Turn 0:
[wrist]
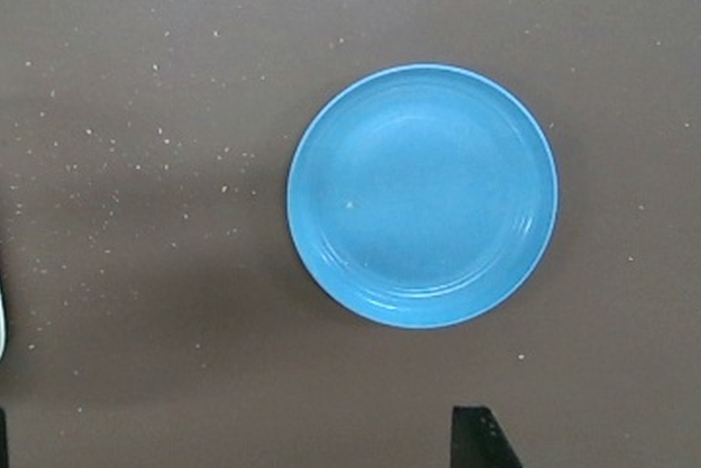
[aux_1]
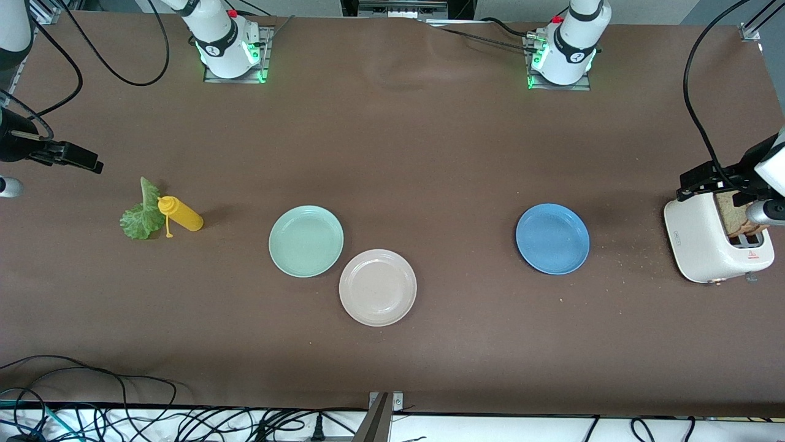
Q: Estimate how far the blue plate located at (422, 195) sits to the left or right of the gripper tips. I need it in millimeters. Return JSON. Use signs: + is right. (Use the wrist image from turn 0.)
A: {"right_mm": 116}
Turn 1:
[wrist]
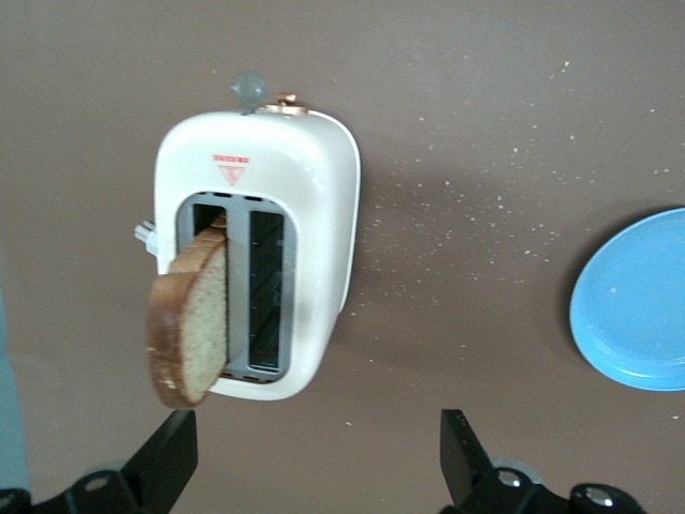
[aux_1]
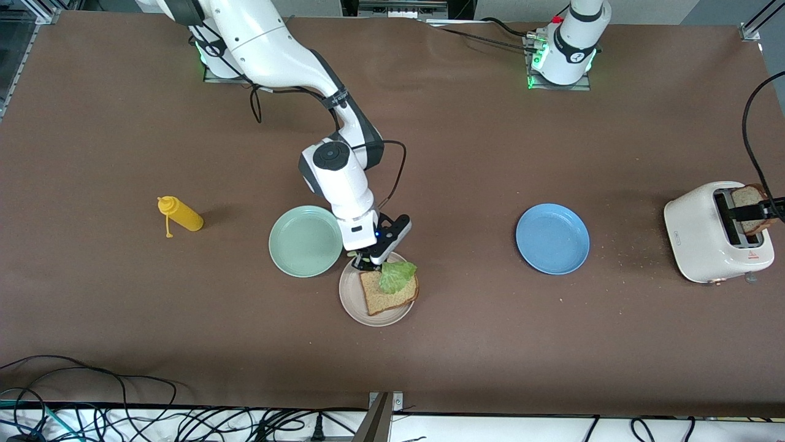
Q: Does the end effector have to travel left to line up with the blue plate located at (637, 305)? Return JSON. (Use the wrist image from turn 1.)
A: {"answer": false}
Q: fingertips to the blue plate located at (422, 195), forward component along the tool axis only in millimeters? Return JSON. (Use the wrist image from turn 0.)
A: {"answer_mm": 403}
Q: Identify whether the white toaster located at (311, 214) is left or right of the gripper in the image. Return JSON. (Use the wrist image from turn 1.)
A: {"answer": "left"}
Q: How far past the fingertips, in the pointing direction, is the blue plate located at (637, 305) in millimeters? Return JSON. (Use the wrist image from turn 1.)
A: {"answer_mm": 261}
